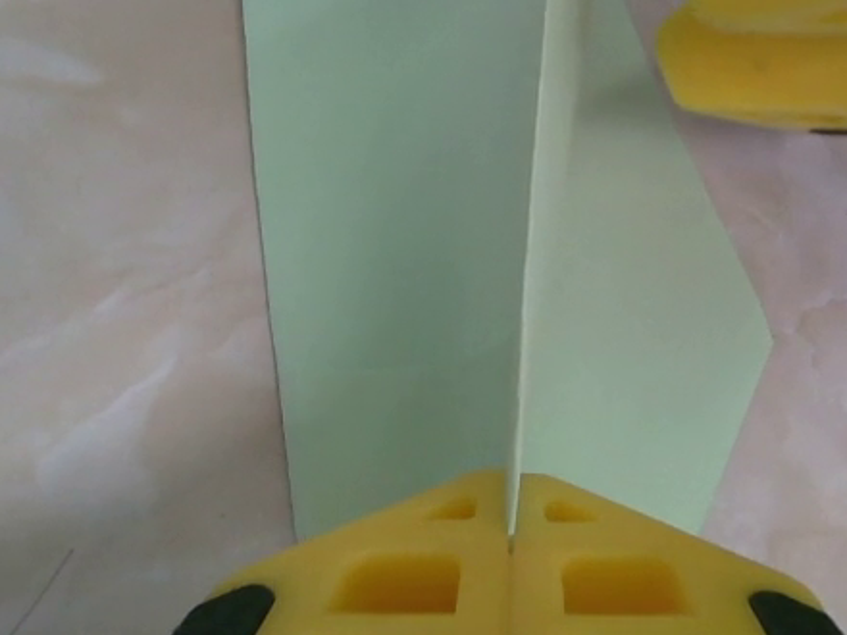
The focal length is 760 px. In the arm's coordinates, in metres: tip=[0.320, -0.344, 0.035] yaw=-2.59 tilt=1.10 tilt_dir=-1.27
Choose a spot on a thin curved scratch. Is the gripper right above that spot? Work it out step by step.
Thin curved scratch: pixel (51, 582)
Where the gripper would land: (452, 539)
Error right in the picture ≈ -0.049 m
Error up in the picture ≈ -0.010 m
Picture right, in the arm's axes = (cos(yaw), sin(yaw)) = (cos(-2.59), sin(-2.59)) = (-0.852, -0.524)
Picture up, in the arm's axes = (-sin(yaw), cos(yaw)) = (0.524, -0.852)
Move = error right × picture right + error up × picture up = -0.049 × (-0.852, -0.524) + (-0.010) × (0.524, -0.852) = (0.037, 0.034) m
New position = tip + move = (0.320, -0.344) + (0.037, 0.034) = (0.357, -0.310) m
Length of the move = √(0.037² + 0.034²) = 0.050 m
Lined up (within 0.02 m)? 0.050 ≥ 0.02, so no
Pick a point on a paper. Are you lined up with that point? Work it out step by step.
Paper: pixel (428, 158)
Where the gripper would land: (452, 539)
Error right in the picture ≈ -0.009 m
Error up in the picture ≈ 0.065 m
Picture right, in the arm's axes = (cos(yaw), sin(yaw)) = (cos(-2.59), sin(-2.59)) = (-0.852, -0.524)
Picture up, in the arm's axes = (-sin(yaw), cos(yaw)) = (0.524, -0.852)
Move = error right × picture right + error up × picture up = -0.009 × (-0.852, -0.524) + 0.065 × (0.524, -0.852) = (0.042, -0.051) m
New position = tip + move = (0.320, -0.344) + (0.042, -0.051) = (0.362, -0.395) m
Length of the move = √(0.042² + (-0.051)²) = 0.066 m
Lined up (within 0.02 m)? 0.066 ≥ 0.02, so no
